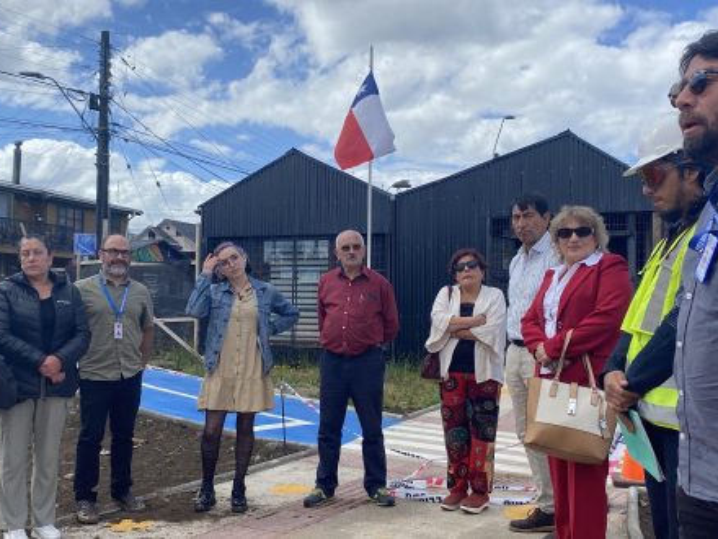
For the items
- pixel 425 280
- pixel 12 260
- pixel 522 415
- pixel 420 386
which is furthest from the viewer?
pixel 12 260

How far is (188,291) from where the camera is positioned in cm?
1661

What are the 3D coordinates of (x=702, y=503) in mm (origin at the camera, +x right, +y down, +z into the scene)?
(900, 614, 2075)

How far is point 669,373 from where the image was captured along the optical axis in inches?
101

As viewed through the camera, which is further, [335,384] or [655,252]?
[335,384]

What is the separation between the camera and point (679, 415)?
2049 millimetres

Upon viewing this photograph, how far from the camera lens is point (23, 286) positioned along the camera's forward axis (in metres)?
4.79

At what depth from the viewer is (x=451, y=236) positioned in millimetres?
14971

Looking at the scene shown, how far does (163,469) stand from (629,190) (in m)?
9.84

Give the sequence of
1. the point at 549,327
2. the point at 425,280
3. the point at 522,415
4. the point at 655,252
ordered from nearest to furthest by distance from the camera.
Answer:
the point at 655,252 < the point at 549,327 < the point at 522,415 < the point at 425,280

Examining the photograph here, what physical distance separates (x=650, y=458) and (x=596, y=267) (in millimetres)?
1407

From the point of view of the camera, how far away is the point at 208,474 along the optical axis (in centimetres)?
536

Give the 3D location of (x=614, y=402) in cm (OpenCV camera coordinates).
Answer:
(90, 47, 277)

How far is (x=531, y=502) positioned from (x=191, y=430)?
14.3 ft

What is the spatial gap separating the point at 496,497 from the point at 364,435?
1056 millimetres

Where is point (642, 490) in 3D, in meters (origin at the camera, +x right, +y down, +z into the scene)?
(1.94, 1.52, 5.42)

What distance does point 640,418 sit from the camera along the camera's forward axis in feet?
9.13

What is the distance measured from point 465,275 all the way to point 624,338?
8.19ft

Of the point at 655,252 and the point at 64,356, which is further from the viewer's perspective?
the point at 64,356

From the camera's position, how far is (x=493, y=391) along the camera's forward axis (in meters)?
5.26

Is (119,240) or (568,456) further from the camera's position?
(119,240)

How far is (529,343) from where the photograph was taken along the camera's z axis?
14.0 feet

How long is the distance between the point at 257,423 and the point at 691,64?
772cm
